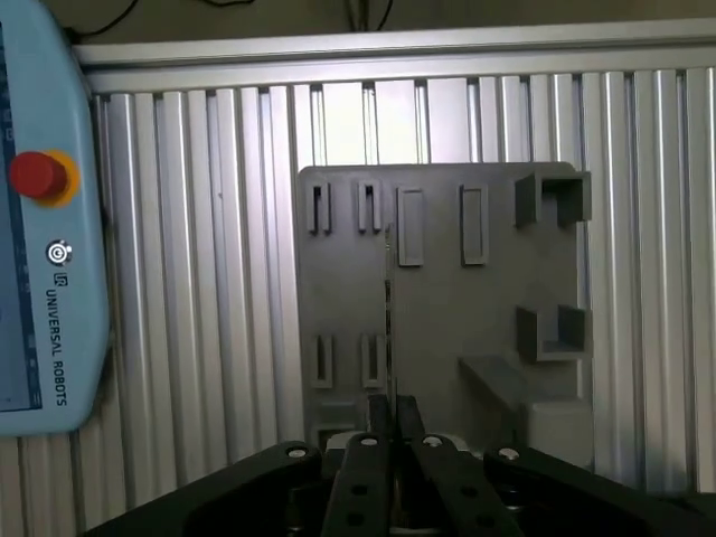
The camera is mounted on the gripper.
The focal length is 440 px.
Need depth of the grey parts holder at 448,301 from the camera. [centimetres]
About 32.8 centimetres from the camera.
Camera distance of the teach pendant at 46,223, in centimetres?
It's 29.1 centimetres away.
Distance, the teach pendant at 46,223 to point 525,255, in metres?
I'd say 0.336 metres.
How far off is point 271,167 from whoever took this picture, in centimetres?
It's about 33.5 centimetres away.
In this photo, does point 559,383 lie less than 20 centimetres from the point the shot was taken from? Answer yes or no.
no
